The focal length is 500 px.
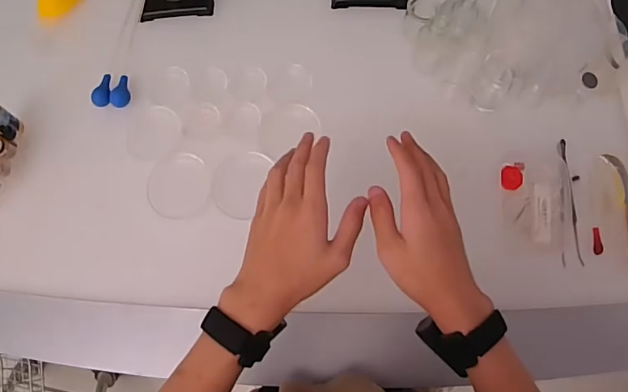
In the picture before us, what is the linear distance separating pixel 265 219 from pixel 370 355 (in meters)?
0.297

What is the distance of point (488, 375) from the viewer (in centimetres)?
38.3

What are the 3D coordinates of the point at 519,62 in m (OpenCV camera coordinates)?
(0.307, -0.203, 0.683)

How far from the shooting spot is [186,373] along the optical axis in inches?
15.20

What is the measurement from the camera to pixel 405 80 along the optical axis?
0.711 meters

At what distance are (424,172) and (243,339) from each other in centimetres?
22.1

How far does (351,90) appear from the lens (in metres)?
0.709

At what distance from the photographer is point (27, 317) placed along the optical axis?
70.0cm

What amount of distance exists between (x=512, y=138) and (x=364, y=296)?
0.312 metres

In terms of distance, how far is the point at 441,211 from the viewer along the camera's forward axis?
1.420 feet

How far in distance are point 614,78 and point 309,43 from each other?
517 mm

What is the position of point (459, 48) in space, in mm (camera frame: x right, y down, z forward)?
(215, -220, 692)

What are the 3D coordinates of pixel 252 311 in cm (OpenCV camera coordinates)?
(-5.2, 9.6, 40.4)

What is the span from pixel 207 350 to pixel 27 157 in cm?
54.3

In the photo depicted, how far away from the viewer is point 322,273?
42.2cm

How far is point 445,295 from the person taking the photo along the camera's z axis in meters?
0.405

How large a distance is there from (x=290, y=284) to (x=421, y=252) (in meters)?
0.114

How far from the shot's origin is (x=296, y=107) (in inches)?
27.69
